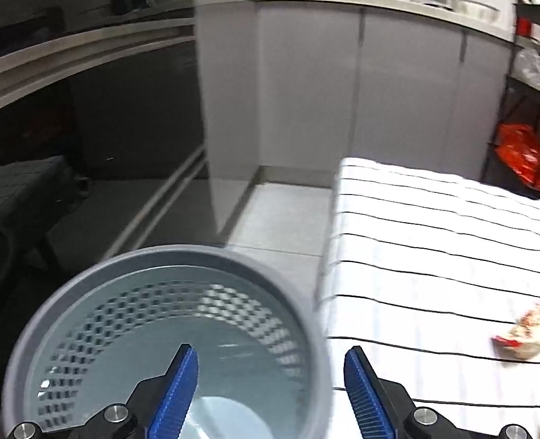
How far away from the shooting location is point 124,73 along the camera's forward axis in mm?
404

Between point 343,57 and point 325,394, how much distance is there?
1083 millimetres

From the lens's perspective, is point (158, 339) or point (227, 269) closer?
point (227, 269)

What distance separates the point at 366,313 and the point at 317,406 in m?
0.111

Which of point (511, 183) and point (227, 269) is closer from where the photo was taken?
point (227, 269)

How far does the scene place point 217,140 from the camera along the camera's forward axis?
0.813 metres

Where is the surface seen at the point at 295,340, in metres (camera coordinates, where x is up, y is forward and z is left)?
(-0.095, 0.242, -0.020)

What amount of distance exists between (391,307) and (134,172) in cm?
41.1

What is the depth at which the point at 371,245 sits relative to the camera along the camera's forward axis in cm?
34.4

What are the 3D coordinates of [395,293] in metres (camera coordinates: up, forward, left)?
(-0.067, 0.286, -0.119)

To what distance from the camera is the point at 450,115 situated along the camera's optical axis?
100.7 cm

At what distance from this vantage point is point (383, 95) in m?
1.043

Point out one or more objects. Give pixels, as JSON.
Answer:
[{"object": "grey mesh bin", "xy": [43, 339]}]

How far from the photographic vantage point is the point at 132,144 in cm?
46.0

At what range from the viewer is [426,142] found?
1.089 m

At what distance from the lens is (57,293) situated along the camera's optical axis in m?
0.254

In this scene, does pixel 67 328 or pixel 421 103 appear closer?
pixel 67 328

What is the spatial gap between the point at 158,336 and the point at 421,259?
1.013 ft
